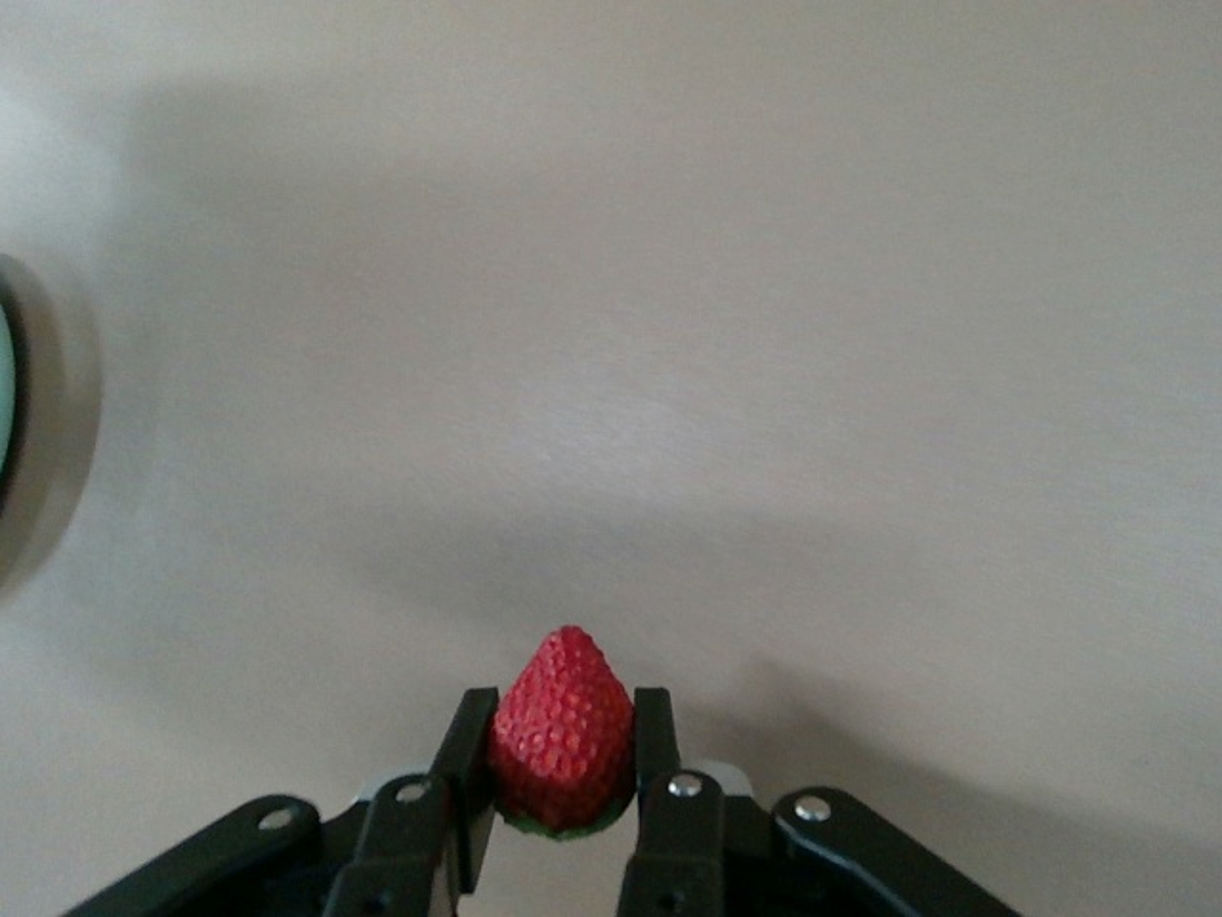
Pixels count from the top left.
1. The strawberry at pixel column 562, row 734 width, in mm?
About 27 mm
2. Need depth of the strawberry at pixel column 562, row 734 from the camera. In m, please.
About 0.135 m
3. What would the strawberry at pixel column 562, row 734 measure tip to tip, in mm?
About 39 mm
